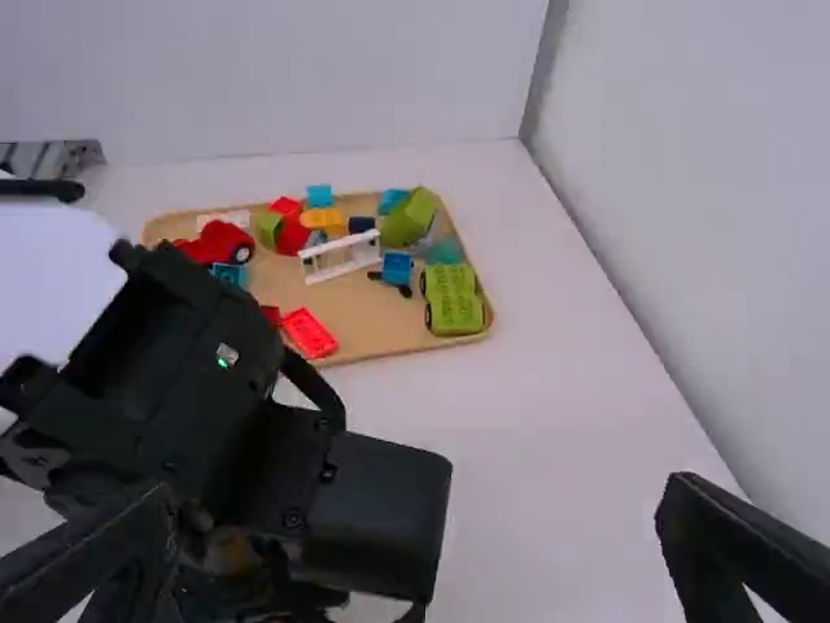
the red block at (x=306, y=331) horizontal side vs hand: left
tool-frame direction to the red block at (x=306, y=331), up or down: down
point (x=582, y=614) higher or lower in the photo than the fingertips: lower
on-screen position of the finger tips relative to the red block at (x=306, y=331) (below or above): below
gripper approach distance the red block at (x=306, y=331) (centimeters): 40
